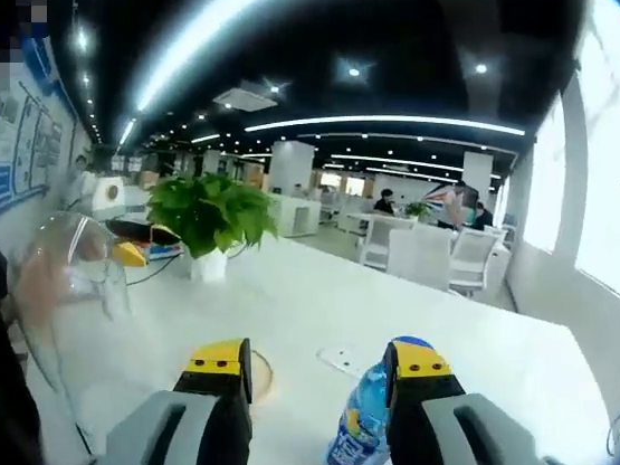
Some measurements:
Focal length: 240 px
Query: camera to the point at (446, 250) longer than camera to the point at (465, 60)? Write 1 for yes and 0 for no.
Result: 0
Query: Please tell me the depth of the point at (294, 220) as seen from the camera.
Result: 4.37 m
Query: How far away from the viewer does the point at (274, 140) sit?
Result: 5.09 m
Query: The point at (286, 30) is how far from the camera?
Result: 1.90 m
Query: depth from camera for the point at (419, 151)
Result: 4.66 m
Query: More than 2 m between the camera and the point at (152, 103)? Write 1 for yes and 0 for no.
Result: 1
